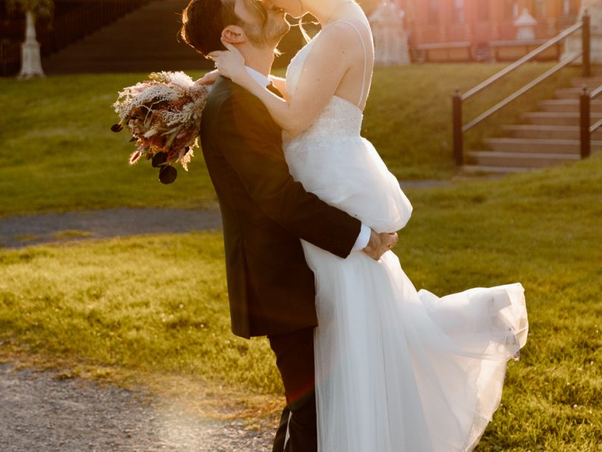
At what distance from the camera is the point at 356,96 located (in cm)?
312

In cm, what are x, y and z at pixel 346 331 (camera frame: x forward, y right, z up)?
(308, 17, -40)

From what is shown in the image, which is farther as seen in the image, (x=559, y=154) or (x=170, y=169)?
(x=559, y=154)

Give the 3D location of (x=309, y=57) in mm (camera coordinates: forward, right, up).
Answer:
(3015, 32, 617)

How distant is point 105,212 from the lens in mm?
12569

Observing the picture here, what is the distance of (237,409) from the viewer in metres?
4.97

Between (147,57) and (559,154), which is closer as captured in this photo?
(559,154)

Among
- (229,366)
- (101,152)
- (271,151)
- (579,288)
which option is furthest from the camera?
(101,152)

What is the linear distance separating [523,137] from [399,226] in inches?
541

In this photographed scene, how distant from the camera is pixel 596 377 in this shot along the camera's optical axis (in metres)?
4.98

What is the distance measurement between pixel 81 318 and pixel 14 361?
35.0 inches

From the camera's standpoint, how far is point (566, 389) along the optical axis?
483cm

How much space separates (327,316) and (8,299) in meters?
5.12

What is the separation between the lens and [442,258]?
8341 mm

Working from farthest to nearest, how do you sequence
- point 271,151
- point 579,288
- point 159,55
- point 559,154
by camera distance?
point 159,55 → point 559,154 → point 579,288 → point 271,151

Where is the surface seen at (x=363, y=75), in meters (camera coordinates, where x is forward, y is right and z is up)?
(3.10, 0.24, 0.57)

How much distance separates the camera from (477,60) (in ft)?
100

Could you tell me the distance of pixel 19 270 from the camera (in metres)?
8.45

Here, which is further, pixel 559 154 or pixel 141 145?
pixel 559 154

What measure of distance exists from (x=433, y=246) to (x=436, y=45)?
78.4ft

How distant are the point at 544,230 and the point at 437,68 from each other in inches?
497

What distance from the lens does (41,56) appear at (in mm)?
31527

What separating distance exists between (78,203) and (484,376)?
10.8 meters
